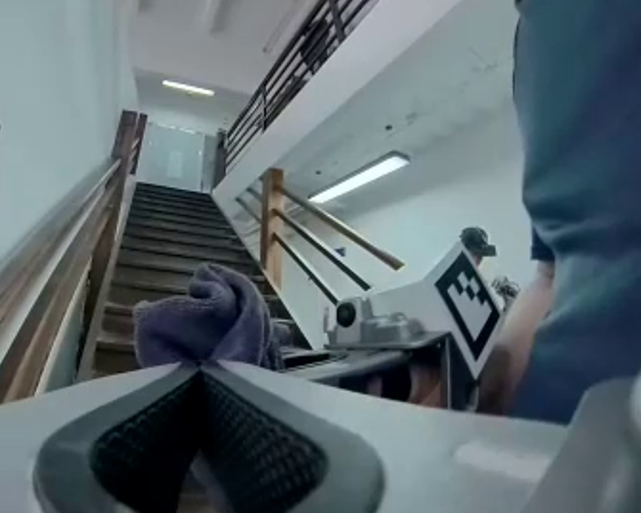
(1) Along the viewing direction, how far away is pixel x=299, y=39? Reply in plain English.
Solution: Measured from the camera, pixel x=299, y=39 is 262.7 centimeters away.
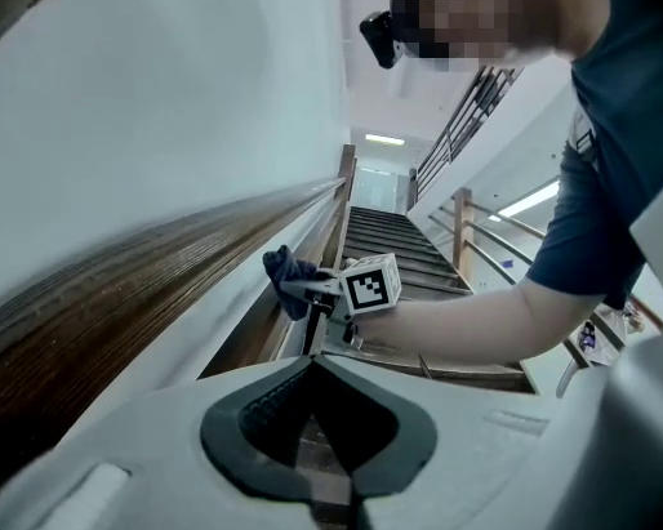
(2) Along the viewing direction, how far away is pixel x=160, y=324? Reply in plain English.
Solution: Measured from the camera, pixel x=160, y=324 is 9.3 centimeters away.
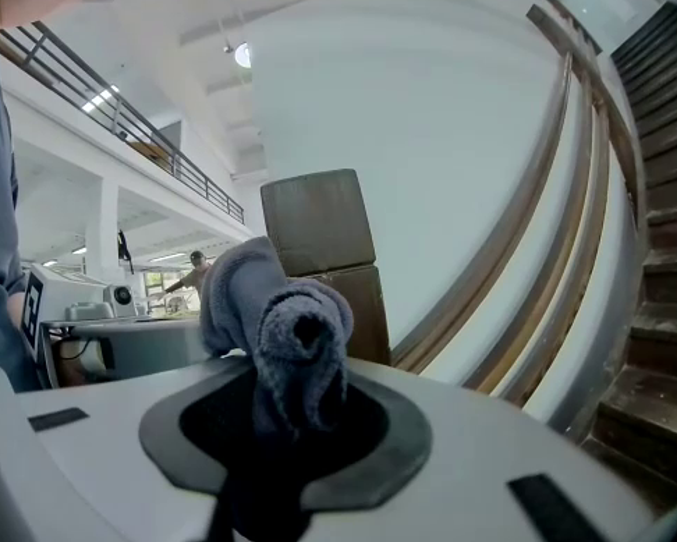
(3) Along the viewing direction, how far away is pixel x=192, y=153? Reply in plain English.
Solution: Measured from the camera, pixel x=192, y=153 is 354.0 centimeters away.
